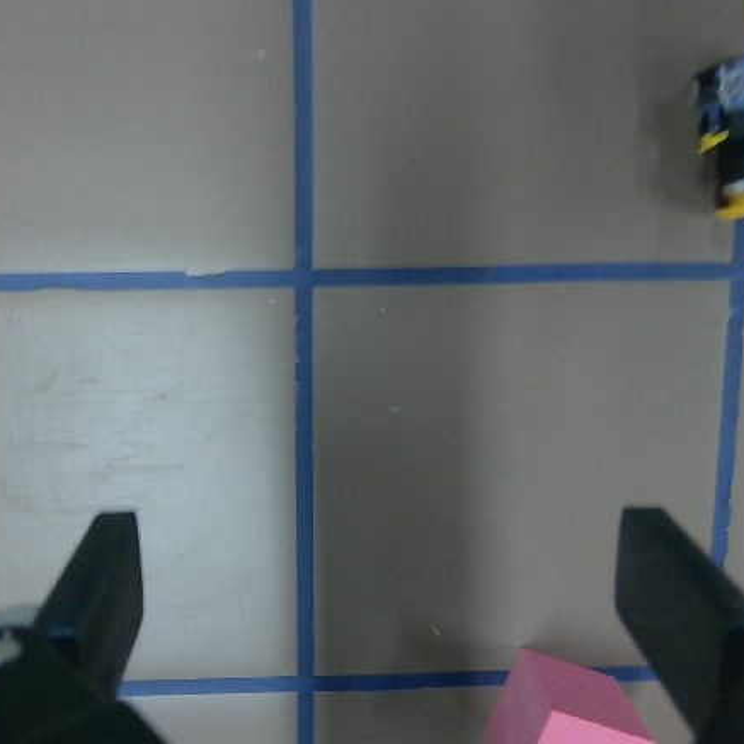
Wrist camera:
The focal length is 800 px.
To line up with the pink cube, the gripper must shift right.
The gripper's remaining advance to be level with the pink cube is 220 mm.
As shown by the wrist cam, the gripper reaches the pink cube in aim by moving down.
